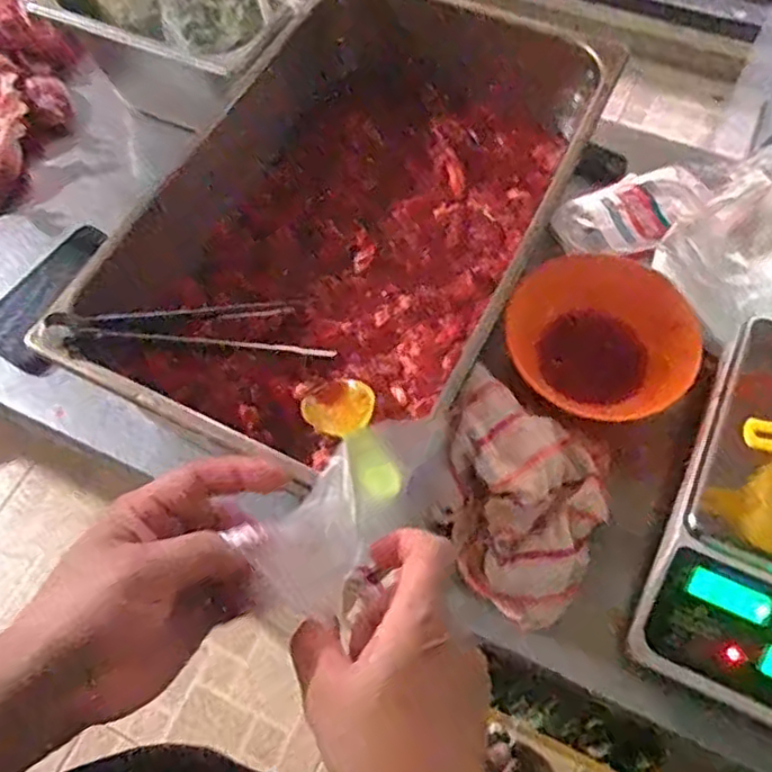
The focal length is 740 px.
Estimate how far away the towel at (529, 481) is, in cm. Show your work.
Edges: (508, 387), (508, 619)
Real size: about 18.8 cm
Size in the image = 619 - 387 = 232 px
Distance = focal length * real size / size in the image = 740 * 18.8 / 232 = 60.0 cm
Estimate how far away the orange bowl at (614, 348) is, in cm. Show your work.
Edges: (505, 338), (702, 338)
Real size: about 19.0 cm
Size in the image = 702 - 505 = 197 px
Distance = focal length * real size / size in the image = 740 * 19.0 / 197 = 71.4 cm
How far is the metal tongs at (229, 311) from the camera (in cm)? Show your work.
Edges: (43, 324), (337, 353)
Real size: about 25.3 cm
Size in the image = sqrt((337 - 43)^2 + (353 - 324)^2) = 295 px
Distance = focal length * real size / size in the image = 740 * 25.3 / 295 = 63.5 cm
